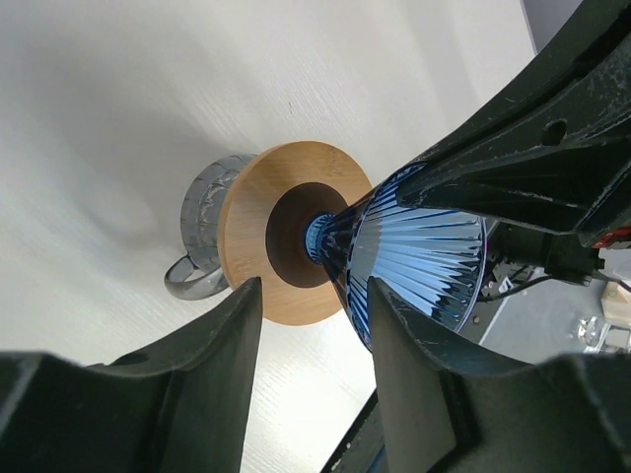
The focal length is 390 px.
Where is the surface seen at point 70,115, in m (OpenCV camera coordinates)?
(-0.163, -0.081, 0.250)

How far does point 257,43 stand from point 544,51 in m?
0.245

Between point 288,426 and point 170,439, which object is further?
point 288,426

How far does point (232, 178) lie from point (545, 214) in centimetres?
21.0

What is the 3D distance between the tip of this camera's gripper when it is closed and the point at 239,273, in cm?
8.6

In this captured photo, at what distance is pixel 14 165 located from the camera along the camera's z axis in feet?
0.776

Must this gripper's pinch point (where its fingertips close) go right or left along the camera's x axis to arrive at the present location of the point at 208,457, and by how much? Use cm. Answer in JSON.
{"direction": "left", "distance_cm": 2.1}

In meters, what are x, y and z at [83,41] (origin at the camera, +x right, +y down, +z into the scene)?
(-0.154, -0.130, 0.250)

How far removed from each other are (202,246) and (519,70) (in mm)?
542

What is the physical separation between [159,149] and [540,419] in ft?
0.972

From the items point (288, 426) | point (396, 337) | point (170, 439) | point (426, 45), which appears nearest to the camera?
point (170, 439)

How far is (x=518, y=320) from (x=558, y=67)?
0.612 meters

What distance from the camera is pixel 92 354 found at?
0.899ft

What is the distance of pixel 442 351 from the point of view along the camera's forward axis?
78 millimetres

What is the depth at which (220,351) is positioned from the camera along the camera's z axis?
8.4 centimetres

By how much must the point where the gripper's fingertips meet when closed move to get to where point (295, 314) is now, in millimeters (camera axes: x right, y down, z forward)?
(-13, 31, 99)

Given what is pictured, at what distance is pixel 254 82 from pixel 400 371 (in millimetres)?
296

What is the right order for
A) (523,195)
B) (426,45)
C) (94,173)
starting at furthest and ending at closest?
1. (426,45)
2. (94,173)
3. (523,195)

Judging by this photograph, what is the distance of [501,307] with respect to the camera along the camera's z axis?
611 mm

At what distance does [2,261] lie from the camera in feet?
0.782

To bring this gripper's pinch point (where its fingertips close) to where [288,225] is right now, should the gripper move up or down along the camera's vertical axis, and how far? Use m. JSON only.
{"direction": "up", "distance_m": 0.026}

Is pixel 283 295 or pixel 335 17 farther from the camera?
pixel 335 17

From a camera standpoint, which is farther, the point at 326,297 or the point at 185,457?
the point at 326,297

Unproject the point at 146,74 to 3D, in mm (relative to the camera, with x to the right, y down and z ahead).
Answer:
(-124, -119, 274)

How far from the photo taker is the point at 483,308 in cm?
57.8

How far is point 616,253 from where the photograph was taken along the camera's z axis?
44.1 cm

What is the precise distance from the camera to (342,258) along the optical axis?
179 mm
